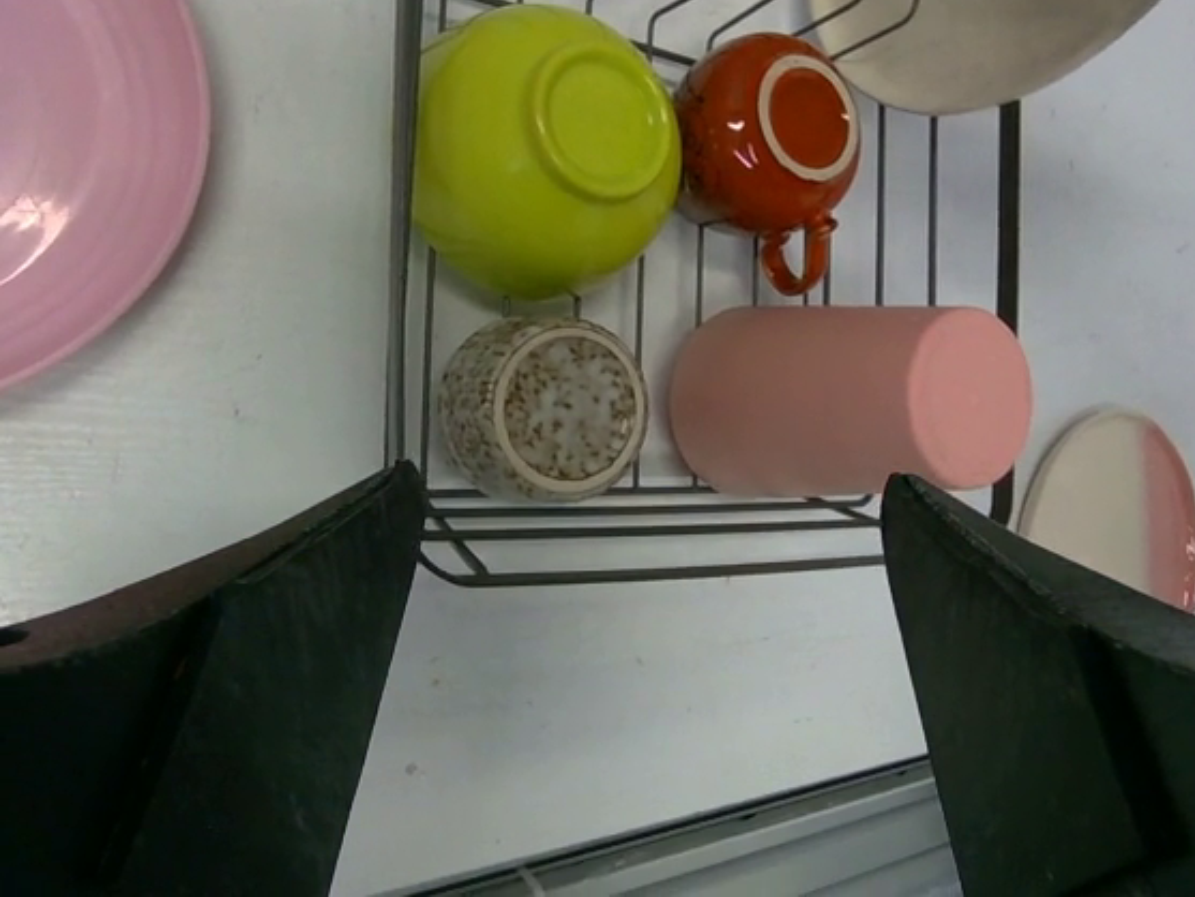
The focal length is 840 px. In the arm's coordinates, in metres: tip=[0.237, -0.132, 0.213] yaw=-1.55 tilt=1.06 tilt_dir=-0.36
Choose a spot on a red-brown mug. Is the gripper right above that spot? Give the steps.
Red-brown mug: pixel (764, 108)
Where the gripper would land: (372, 459)
Error right in the image ≈ 0.122 m
Error up in the image ≈ 0.136 m
Image right, in the arm's axes = (cos(yaw), sin(yaw)) = (cos(-1.55), sin(-1.55)) = (0.021, -1.000)
Image up, in the arm's axes = (-sin(yaw), cos(yaw)) = (1.000, 0.021)
Move = error right × image right + error up × image up = 0.122 × (0.021, -1.000) + 0.136 × (1.000, 0.021) = (0.139, -0.119) m
Target = tip + move = (0.237, -0.132) + (0.139, -0.119) = (0.376, -0.251) m
Length of the move = √(0.139² + (-0.119)²) = 0.183 m
Lined up (within 0.02 m)? 0.183 ≥ 0.02, so no
